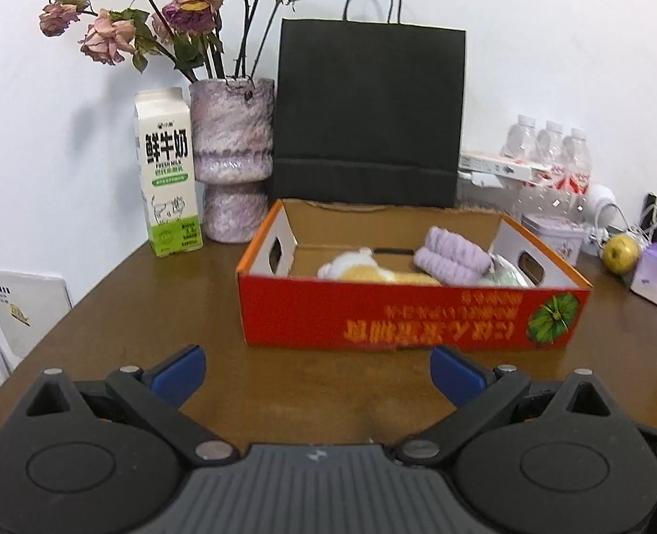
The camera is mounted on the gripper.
Prompt: Find the depth of the surface at [31, 332].
Response: I'd estimate 75.6 cm.

Prompt: Camera distance of the surface at [397, 265]?
Response: Approximately 46.0 cm.

Prompt: how far is it the surface at [242, 168] to the surface at [84, 148]
Response: The distance is about 39.6 cm.

Prompt: Camera distance of the surface at [86, 14]?
Response: Roughly 42.7 cm.

Prompt: What's the distance from my viewpoint to the surface at [609, 322]?
Response: 33.3 cm from the camera.

Prompt: I'd like the distance from the camera to the surface at [242, 168].
Response: Looks like 45.0 cm.

